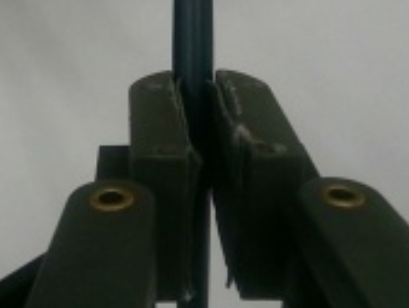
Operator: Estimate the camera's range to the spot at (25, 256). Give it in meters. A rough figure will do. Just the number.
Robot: 0.20
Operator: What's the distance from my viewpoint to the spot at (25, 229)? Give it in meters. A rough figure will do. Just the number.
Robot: 0.20
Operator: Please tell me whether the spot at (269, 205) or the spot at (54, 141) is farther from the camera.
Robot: spot at (54, 141)
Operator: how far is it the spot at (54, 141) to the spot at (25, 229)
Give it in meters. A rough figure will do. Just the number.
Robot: 0.04
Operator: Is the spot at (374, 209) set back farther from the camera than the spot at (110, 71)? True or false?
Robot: false
